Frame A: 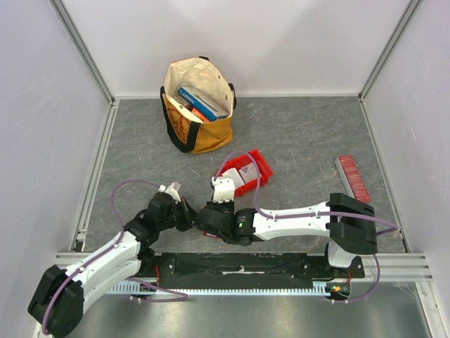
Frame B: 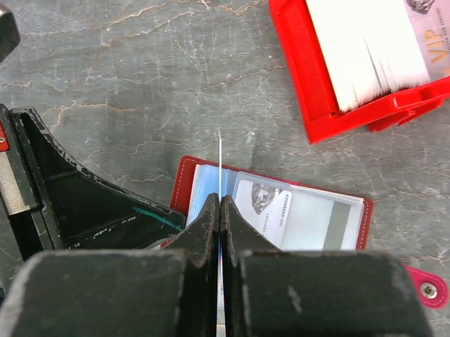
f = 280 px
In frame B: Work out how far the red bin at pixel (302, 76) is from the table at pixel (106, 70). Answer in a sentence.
It comes to 18.8 cm.
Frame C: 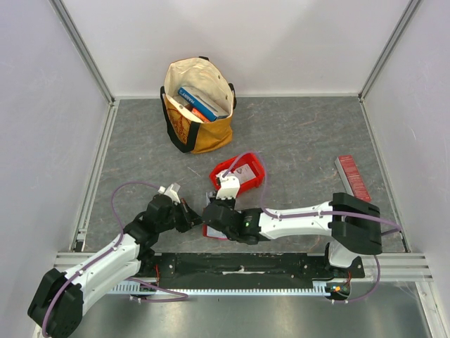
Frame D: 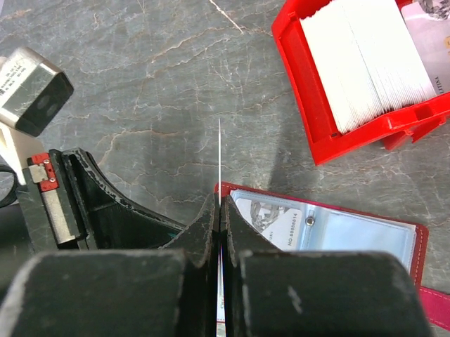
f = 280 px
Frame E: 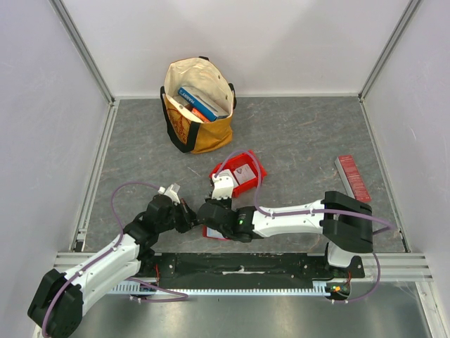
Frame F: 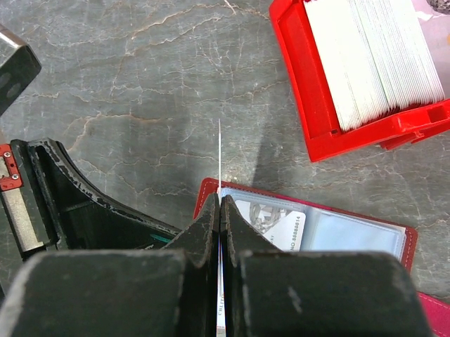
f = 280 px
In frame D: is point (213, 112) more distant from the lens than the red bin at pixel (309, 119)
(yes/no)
yes
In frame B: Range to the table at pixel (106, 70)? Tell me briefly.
Looks like 26.8 cm.
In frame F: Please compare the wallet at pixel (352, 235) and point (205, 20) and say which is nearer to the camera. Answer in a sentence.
The wallet at pixel (352, 235) is nearer.
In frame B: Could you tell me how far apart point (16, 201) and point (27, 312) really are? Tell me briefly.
About 12.1 cm apart.
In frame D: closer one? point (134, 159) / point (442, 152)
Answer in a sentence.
Point (442, 152) sits closer.
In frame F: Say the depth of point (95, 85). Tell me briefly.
Approximately 27.3 cm.
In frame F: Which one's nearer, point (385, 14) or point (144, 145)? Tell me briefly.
point (385, 14)
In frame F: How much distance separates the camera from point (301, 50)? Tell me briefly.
18.1 cm.
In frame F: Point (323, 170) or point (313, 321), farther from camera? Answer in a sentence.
Point (323, 170), it's more distant.
